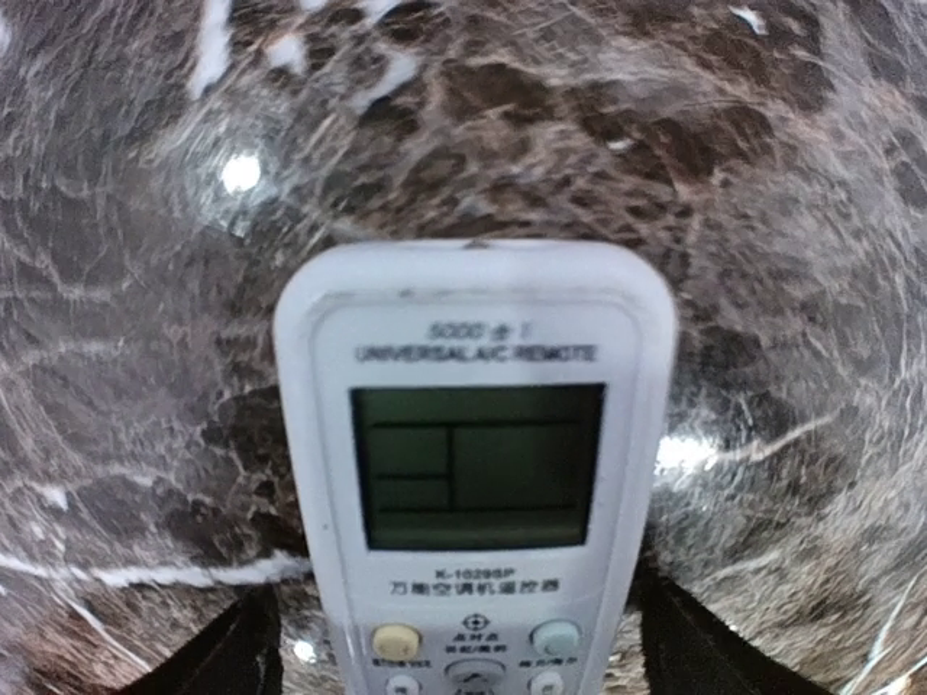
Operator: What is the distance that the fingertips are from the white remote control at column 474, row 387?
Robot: It's 61 millimetres.
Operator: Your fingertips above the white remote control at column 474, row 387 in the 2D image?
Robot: No.
